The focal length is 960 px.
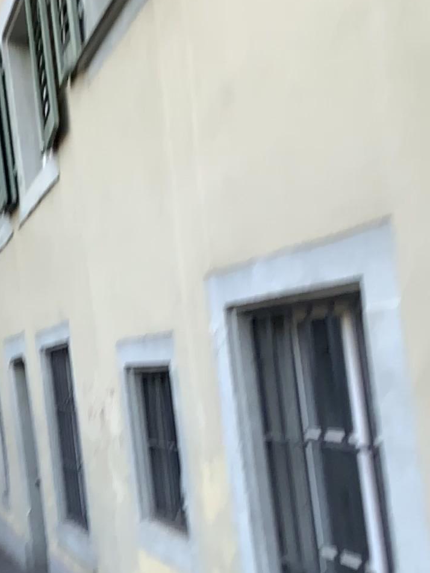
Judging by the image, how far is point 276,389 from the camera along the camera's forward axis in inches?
131

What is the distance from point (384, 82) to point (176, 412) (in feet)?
6.85

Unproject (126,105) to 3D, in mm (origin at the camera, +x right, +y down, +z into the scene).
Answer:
(-392, -800, 4286)

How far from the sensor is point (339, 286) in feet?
9.23

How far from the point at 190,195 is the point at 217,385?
2.29 feet

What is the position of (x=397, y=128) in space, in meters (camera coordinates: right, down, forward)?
(0.40, -0.34, 2.16)

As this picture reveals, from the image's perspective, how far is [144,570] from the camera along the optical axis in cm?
474

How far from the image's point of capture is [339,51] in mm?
2380

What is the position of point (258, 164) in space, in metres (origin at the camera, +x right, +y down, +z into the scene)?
(0.13, -0.36, 2.93)

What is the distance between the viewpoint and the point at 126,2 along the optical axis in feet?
13.5

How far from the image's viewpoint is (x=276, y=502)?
3316mm

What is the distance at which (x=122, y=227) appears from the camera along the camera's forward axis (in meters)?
4.54

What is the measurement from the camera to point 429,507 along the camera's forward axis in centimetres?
216

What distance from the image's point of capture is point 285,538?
3274 mm
